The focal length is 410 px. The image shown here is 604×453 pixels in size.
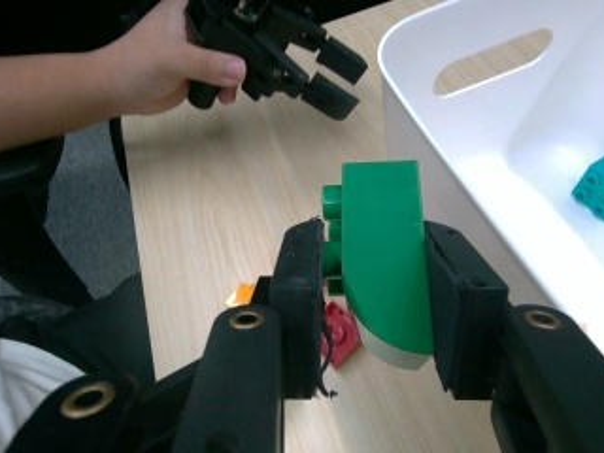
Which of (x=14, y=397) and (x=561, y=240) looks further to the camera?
(x=14, y=397)

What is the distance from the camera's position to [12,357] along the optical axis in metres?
0.344

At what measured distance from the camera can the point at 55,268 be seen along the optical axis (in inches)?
18.24

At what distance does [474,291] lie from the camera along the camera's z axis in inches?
2.77

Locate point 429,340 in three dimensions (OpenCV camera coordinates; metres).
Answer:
(0.028, 0.025, 0.087)

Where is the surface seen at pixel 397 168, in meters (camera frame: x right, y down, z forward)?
(0.029, -0.017, 0.121)

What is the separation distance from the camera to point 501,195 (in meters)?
0.306

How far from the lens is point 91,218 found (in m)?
1.248

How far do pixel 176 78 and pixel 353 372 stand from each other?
238 millimetres

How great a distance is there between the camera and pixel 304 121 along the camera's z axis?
0.394m

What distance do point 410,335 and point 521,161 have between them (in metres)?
0.281

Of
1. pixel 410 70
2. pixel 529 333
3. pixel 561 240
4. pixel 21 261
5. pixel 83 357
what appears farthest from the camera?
pixel 21 261

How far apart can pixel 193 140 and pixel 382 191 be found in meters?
0.328

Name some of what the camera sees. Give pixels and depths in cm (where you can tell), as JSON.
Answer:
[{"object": "green block", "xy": [384, 265], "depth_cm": 9.6}, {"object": "red block", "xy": [344, 331], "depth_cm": 26.4}, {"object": "bin", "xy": [425, 114]}]

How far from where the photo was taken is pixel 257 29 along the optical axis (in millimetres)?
296

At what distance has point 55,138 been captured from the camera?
36.4cm

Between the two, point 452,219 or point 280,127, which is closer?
point 452,219
